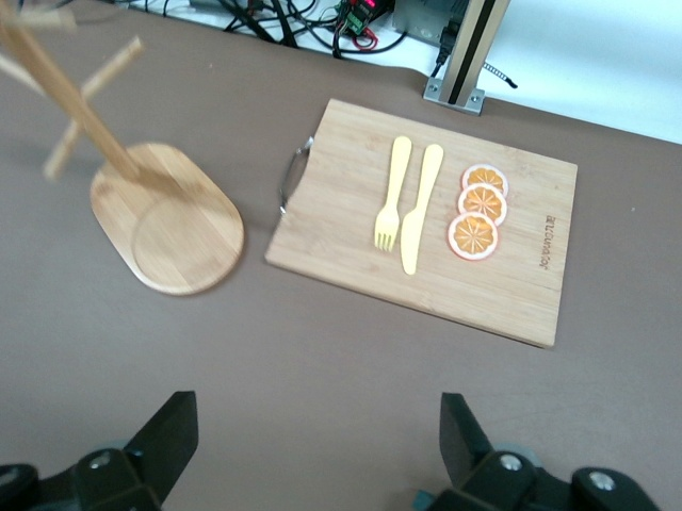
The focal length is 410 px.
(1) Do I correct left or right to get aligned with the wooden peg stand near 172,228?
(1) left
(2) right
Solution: 1
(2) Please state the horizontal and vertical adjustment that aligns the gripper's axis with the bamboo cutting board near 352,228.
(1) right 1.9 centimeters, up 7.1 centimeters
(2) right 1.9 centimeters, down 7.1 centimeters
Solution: 1
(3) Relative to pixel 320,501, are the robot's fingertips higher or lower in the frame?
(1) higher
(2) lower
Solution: 1
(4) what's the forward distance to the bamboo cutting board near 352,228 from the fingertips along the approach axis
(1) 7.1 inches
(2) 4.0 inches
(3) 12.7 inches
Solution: 3
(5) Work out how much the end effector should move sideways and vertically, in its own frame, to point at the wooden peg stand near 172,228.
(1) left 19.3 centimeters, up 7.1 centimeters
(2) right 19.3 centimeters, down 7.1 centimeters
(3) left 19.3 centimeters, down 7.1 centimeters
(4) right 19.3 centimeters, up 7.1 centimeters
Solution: 1
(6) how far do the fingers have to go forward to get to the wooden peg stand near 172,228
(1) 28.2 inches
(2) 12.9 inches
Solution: 2
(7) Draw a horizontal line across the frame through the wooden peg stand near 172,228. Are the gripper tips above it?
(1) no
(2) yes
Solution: 1
